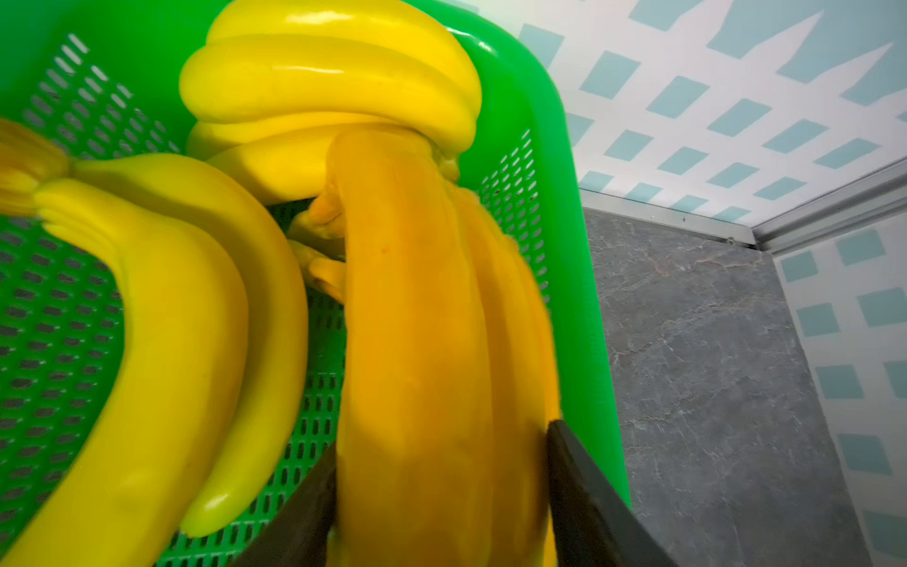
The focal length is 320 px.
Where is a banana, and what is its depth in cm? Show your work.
Location: (250, 77)
Edge pixels: (182, 67), (468, 107)
Size in pixels = √((468 - 182)² + (107 - 67)²) = 289 px
True size ≈ 13.9 cm
Distance = focal length × true size / size in pixels = 320 × 13.9 / 289 = 15.4 cm
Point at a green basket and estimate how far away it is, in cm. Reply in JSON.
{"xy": [92, 57], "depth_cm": 15.8}
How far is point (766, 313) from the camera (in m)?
0.327
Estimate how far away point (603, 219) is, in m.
0.311
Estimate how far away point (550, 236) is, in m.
0.164
